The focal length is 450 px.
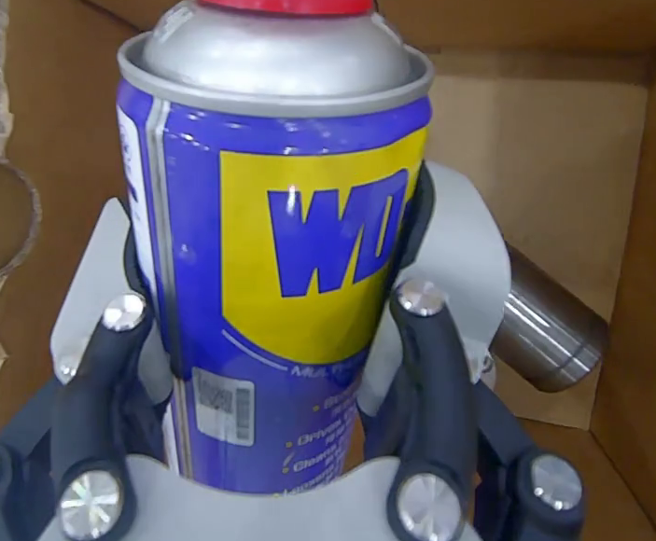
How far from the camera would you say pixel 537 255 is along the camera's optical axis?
0.279 metres

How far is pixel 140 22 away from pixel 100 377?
22.9 centimetres

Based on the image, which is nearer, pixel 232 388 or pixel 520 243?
pixel 232 388

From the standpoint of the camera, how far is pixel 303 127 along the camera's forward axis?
66 millimetres

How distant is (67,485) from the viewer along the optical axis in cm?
6.0

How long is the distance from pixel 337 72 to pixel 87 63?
19.5cm

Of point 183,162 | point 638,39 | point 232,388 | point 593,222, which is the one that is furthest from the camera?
point 593,222

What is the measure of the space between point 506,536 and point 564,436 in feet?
0.807

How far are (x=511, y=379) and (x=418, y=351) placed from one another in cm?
24.1

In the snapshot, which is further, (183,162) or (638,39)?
(638,39)

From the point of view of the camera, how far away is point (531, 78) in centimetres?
25.8

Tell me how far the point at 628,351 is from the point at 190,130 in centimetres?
27.1

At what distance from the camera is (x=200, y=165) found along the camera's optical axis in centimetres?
6.8

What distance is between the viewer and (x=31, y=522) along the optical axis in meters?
0.069

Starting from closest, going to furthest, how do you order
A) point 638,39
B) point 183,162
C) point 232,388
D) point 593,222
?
point 183,162 → point 232,388 → point 638,39 → point 593,222

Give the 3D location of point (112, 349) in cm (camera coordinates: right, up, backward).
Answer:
(-3.8, -1.4, -7.7)

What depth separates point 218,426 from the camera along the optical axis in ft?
0.346

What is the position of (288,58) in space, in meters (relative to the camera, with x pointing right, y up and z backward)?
(-0.007, 0.033, -0.066)

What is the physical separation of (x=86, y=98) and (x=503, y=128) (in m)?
0.237

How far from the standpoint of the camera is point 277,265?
0.078 meters

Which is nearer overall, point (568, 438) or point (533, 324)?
point (533, 324)

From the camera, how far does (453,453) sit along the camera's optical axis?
6.9 cm

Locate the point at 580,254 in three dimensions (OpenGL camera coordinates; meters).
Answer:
(0.146, 0.010, -0.274)
